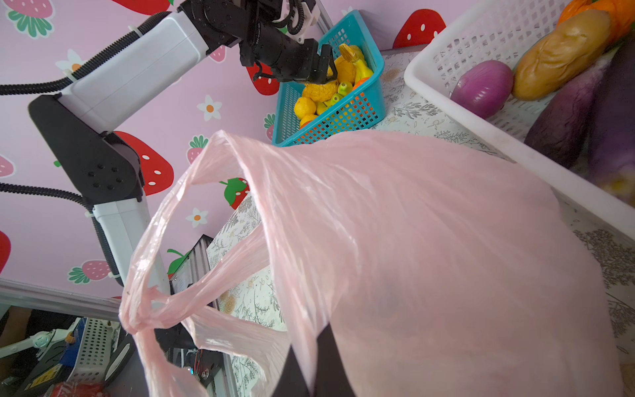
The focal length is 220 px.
Say the depth of pixel (164, 86).
Answer: 29.7 cm
If you measured straight from pixel (164, 86) to pixel (121, 380) with a ruler, what would you get?
Answer: 74.5 cm
Distance from pixel (531, 151) to pixel (66, 337)?
Answer: 119.9 cm
Can you tell if pixel (121, 380) is closer to the camera than pixel (66, 337)?
Answer: yes
Based on this photo, what's the distance between pixel (189, 34) and pixel (299, 124)?
Answer: 34.1 cm
Need to know if pixel (80, 104) is further from the camera than pixel (531, 151).
Answer: yes
